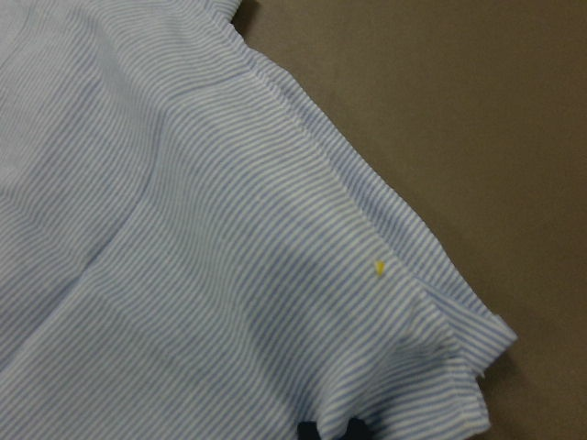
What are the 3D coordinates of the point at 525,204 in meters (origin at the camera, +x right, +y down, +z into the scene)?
(0.095, -0.006, 0.174)

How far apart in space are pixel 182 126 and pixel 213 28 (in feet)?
0.196

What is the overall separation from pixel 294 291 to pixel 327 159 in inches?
2.12

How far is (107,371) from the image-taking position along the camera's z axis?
0.534ft

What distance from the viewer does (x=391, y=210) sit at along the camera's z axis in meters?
0.167

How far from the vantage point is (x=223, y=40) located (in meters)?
0.193

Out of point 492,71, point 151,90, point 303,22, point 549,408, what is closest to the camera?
point 549,408

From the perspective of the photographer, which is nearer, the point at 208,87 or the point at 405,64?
the point at 208,87

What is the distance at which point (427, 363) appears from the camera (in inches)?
5.66

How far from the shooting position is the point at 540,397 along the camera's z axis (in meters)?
0.151

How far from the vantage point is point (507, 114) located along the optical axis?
18.8 centimetres

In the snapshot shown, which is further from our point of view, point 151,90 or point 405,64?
point 405,64

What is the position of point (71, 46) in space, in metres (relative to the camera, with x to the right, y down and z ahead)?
(-0.105, -0.081, 0.199)

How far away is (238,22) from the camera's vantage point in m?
0.226

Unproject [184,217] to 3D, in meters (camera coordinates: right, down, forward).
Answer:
(-0.043, 0.000, 0.167)

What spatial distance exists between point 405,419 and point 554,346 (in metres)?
0.064

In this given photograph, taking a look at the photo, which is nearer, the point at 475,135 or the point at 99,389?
the point at 99,389

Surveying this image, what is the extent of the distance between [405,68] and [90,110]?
5.78 inches

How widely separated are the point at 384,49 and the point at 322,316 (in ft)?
0.452

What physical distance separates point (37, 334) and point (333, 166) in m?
0.136

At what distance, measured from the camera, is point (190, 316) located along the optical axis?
0.162m

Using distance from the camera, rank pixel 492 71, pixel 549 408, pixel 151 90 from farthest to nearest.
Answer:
pixel 492 71 > pixel 151 90 > pixel 549 408

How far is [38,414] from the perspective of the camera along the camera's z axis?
15.9 centimetres
